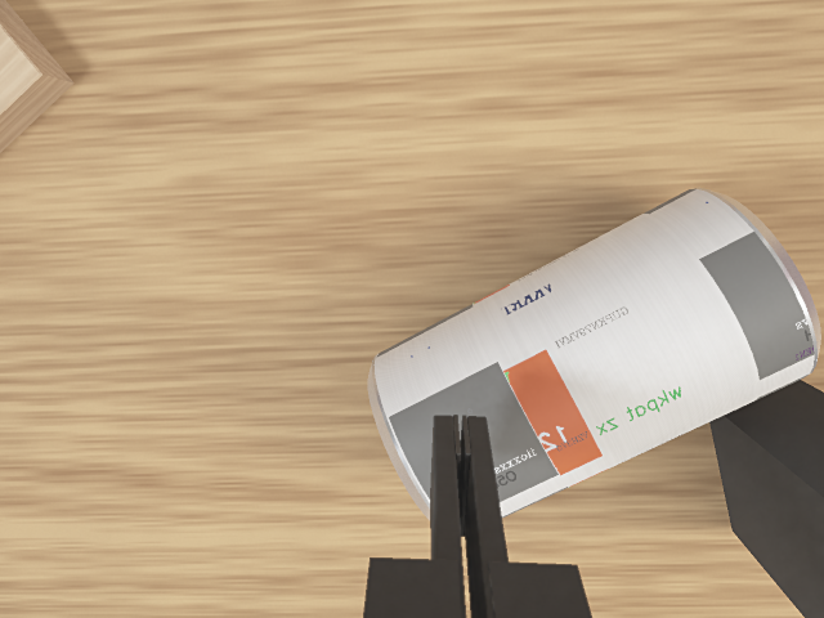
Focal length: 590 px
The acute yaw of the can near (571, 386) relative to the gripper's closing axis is 31 degrees.
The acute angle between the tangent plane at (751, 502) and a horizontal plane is 90 degrees.
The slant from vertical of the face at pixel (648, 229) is 19 degrees.
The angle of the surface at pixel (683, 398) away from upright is 71 degrees.
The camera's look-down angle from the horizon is 78 degrees.
